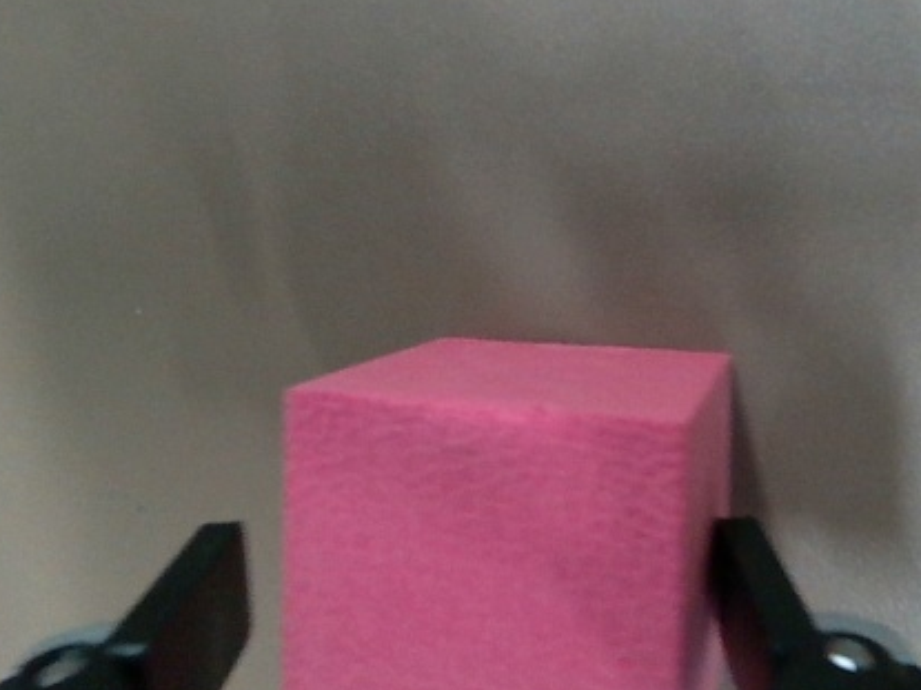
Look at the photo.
The up/down offset of the pink block near x=502, y=504 from the tool axis, in the gripper frame, is 31mm up.
The side offset from the fingertips to the pink block near x=502, y=504 works out to 6mm right.
